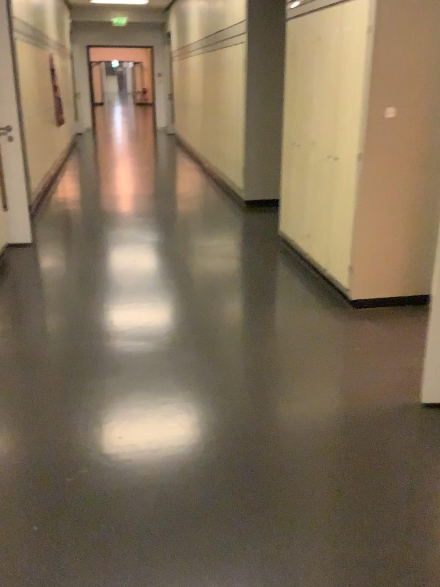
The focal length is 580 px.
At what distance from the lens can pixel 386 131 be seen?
3.34m

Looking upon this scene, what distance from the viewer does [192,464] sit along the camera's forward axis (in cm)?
225

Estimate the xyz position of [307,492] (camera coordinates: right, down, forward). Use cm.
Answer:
(31, 71, 210)

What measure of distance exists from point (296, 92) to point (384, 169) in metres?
1.39

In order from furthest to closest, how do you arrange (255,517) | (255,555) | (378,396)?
(378,396), (255,517), (255,555)

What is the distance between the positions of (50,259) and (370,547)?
3.50 meters

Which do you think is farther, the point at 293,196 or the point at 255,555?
the point at 293,196

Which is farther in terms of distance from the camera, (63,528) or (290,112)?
(290,112)

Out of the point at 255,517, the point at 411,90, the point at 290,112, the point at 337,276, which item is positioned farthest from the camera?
the point at 290,112

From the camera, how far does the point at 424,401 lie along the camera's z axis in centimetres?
262

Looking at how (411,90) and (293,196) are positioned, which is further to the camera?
(293,196)

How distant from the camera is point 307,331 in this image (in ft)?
11.1

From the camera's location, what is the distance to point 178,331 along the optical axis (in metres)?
3.41

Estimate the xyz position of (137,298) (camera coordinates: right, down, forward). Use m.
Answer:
(-0.55, 0.03, 3.90)

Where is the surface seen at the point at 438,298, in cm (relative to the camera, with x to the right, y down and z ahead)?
(93, 2, 248)

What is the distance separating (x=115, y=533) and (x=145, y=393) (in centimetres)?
88

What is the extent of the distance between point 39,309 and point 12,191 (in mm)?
1365

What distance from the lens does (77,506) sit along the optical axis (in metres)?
2.05

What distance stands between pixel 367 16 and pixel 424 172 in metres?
0.98

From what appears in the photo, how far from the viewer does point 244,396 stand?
2718 millimetres

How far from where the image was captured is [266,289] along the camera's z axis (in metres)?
4.02

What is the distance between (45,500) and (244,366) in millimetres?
1230

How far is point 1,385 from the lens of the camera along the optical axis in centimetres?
280
